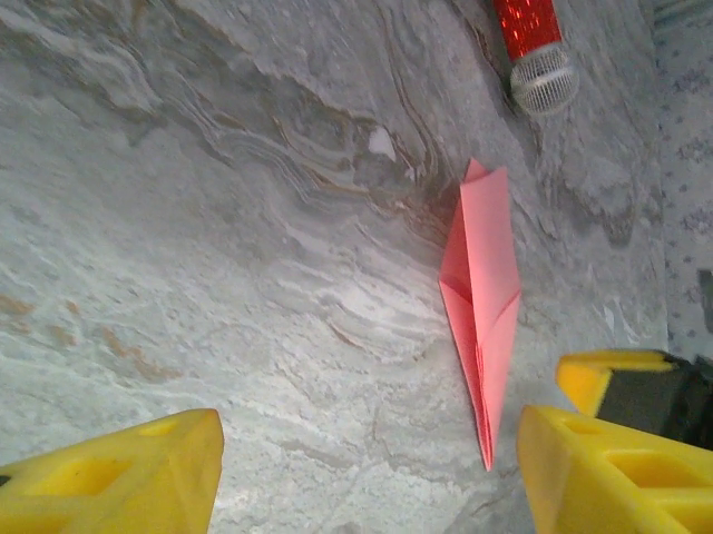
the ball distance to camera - ball not visible
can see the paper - yes
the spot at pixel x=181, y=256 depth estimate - 6.8 inches
